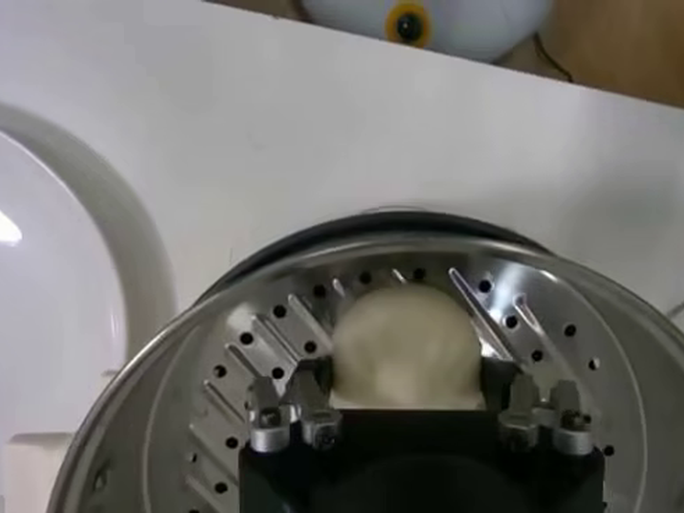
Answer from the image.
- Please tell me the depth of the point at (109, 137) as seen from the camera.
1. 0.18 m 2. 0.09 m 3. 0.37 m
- 3
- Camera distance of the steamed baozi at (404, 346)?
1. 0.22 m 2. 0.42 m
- 1
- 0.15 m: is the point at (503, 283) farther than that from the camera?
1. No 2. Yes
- 2
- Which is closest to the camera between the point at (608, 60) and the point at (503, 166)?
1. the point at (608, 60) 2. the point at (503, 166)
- 2
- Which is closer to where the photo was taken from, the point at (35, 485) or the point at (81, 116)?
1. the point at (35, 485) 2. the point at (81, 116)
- 1
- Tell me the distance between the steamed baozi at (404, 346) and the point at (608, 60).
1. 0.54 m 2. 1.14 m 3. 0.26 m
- 2
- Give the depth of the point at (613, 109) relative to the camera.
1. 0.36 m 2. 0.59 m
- 1
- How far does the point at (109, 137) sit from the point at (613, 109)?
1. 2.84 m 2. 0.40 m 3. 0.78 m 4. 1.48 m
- 2
